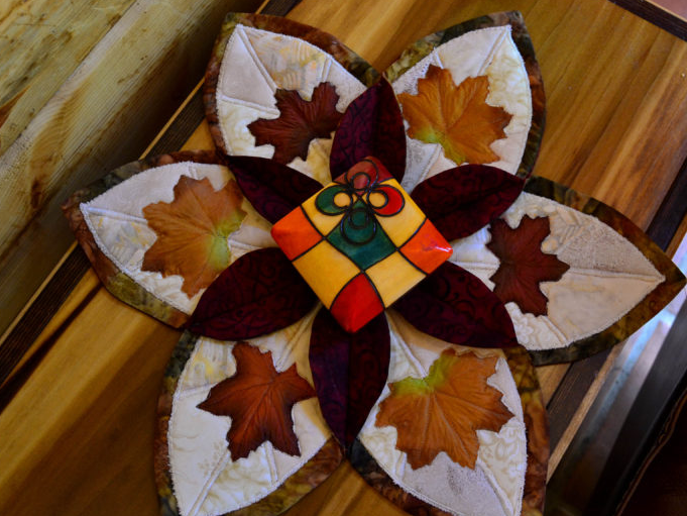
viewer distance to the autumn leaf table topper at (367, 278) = 64.8 centimetres
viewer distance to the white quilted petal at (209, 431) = 66.6 centimetres
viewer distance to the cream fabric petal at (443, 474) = 66.1 centimetres
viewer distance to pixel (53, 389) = 69.2 centimetres
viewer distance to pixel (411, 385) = 67.8 centimetres
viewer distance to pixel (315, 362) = 66.8 centimetres
